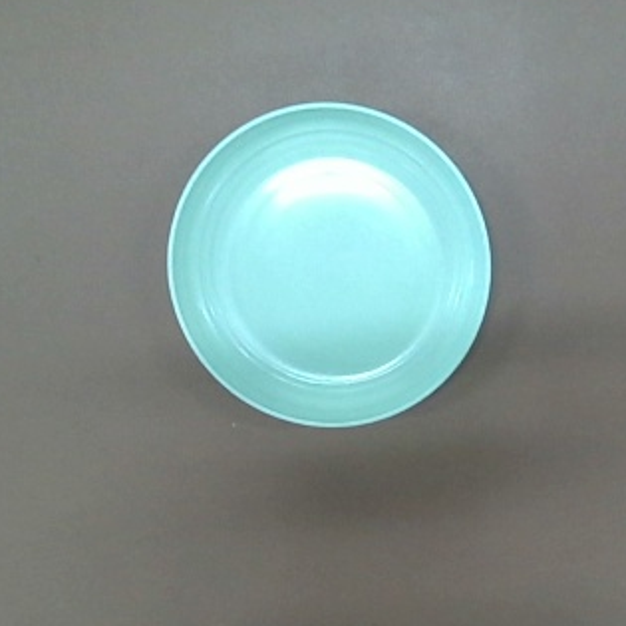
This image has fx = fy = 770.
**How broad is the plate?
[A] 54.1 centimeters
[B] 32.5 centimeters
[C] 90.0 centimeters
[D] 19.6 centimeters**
D

